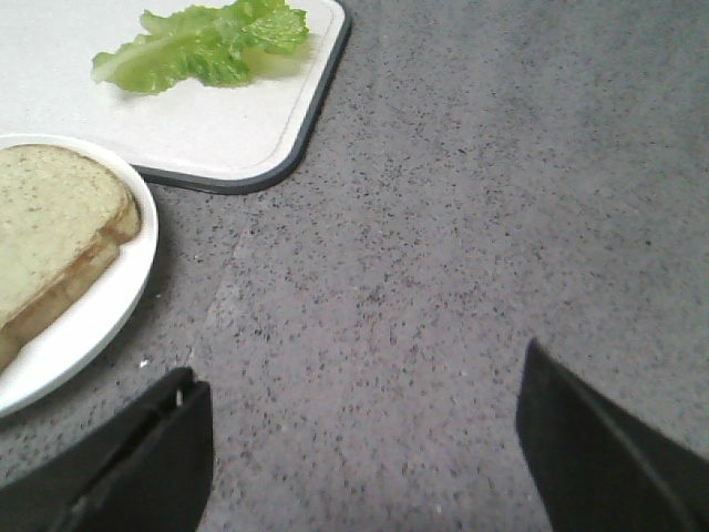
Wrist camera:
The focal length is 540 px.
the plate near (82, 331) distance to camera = 27.2 centimetres
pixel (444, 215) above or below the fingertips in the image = Above
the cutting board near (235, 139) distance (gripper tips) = 27.9 centimetres
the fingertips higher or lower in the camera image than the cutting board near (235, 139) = Lower
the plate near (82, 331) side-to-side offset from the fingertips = Left: 13.7 centimetres
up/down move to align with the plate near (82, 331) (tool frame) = Down: 6.1 centimetres
